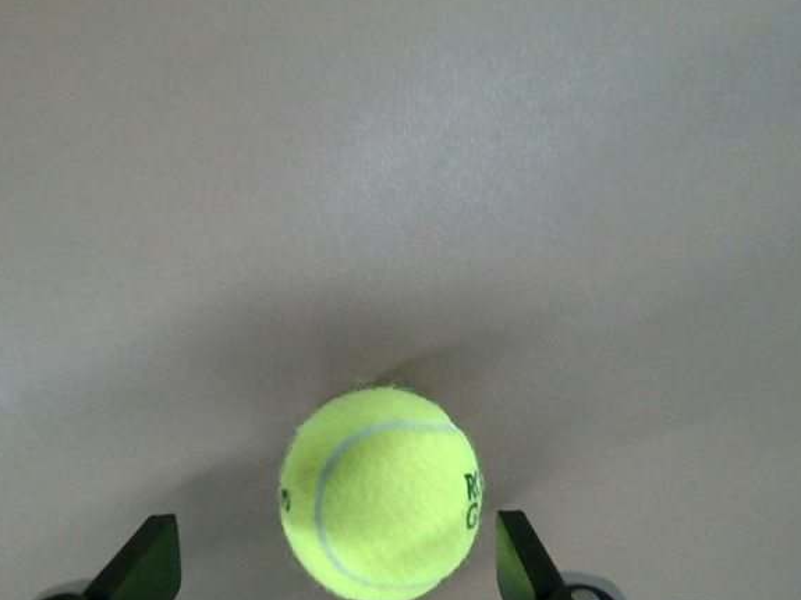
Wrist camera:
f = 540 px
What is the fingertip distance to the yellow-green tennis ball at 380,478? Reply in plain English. From the end effector fingertips to the yellow-green tennis ball at 380,478 it is 0.8 in.
